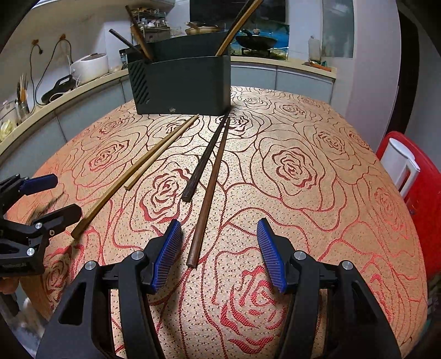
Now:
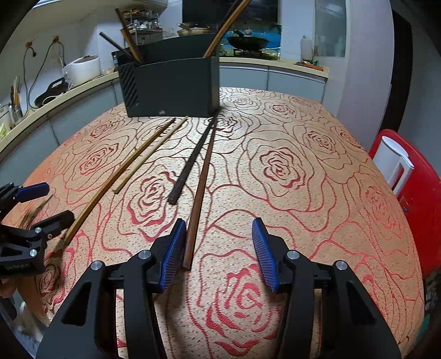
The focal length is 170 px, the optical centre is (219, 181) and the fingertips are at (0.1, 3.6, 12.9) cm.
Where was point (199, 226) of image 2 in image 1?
[214, 224]
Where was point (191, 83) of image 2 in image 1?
[202, 82]
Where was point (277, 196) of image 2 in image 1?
[290, 195]
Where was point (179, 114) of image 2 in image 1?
[190, 112]
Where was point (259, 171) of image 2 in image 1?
[272, 170]
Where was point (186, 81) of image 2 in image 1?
[197, 80]
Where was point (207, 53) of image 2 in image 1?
[219, 51]
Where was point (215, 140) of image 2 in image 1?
[227, 139]
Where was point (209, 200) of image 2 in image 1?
[223, 198]
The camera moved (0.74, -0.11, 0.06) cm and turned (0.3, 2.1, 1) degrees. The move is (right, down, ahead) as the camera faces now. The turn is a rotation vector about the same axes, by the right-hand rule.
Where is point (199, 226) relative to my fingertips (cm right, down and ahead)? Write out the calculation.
In image 1: (214, 224)
Lens distortion: small
Without the rotation = (214, 224) rotated by (-0.3, -2.1, -1) degrees = (209, 225)
Shift in x = 209 - 199 = 10 px
Pixels from centre = 209 - 219 = -10 px
Depth = (focal length * move right - pixels from centre * move ahead) / shift = (170 * 0.74 - (-10) * 0.06) / 10 = (125.8 - (-0.6)) / 10 = 126.4 / 10 = 12.6 cm
Right of the camera = (x - centre x) * depth / focal length = (199 - 219) * 12.6 / 170 = -1.5 cm
Down from the camera = (y - centre y) * depth / focal length = (226 - 181) * 12.6 / 170 = 3.3 cm
From the fingertips = (right, down, depth) - fingertips = (-1.5, 3.3, 12.6) - (0.1, 3.6, 12.9) = (-1.6, -0.3, -0.3) cm
Between the fingers? yes
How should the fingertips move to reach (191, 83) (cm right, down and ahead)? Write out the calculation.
In image 1: (202, 82)
Lens distortion: too large to triangulate
Depth: about 25.7 cm
Right of the camera: about -4.8 cm
Down from the camera: about -16.8 cm
From the fingertips = (right, down, depth) - fingertips = (-4.8, -16.8, 25.7) - (0.1, 3.6, 12.9) = (-4.9, -20.4, 12.8) cm
Between the fingers? no
